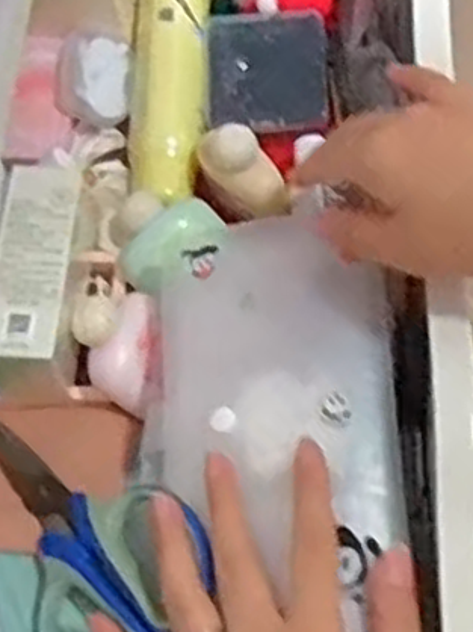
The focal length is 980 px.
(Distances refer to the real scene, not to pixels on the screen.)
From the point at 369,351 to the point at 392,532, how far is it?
0.083 m

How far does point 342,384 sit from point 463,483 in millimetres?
76

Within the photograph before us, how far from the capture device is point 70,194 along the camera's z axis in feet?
1.652

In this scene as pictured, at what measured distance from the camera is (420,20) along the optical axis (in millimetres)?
487

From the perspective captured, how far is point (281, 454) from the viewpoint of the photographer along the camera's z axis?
42.8cm

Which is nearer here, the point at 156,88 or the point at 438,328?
the point at 438,328

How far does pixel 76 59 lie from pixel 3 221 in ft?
0.404

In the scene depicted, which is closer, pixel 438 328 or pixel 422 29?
pixel 438 328

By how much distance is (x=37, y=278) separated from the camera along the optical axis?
48.3cm

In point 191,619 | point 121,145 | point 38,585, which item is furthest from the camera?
point 121,145

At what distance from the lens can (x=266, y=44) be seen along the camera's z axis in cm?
58.3

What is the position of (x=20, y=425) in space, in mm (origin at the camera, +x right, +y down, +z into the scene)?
(-112, 57, 526)

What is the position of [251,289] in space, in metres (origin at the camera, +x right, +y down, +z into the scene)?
(0.008, -0.013, 0.468)

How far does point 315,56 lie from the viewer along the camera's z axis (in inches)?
22.49

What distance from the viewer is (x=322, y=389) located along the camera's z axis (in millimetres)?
443

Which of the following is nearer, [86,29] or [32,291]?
[32,291]

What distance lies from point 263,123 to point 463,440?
0.252m

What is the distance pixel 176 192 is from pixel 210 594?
9.16 inches

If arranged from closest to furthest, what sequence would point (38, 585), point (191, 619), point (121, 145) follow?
point (191, 619)
point (38, 585)
point (121, 145)

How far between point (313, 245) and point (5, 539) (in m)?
0.200

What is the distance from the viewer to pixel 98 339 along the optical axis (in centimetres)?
49.5

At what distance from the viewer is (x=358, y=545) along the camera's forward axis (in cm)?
40.4

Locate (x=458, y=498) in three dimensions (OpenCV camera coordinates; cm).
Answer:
(9.0, 7.4, 39.0)
